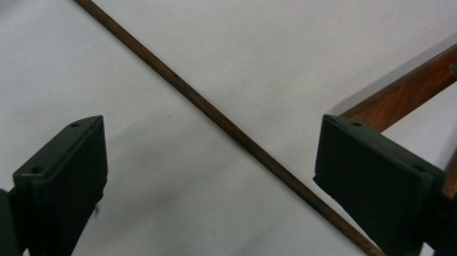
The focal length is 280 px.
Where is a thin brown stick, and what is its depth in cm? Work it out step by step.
Pixel: (380, 111)
Opposite edges: (403, 76), (421, 104)
Span in the image = √((421 - 403)² + (104 - 76)²) = 33 px
True span ≈ 1.6 cm
Depth = focal length · true span / span in the image = 280 · 1.6 / 33 = 13.6 cm
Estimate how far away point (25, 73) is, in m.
0.119
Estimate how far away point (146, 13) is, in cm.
12.6
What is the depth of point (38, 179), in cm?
6.0
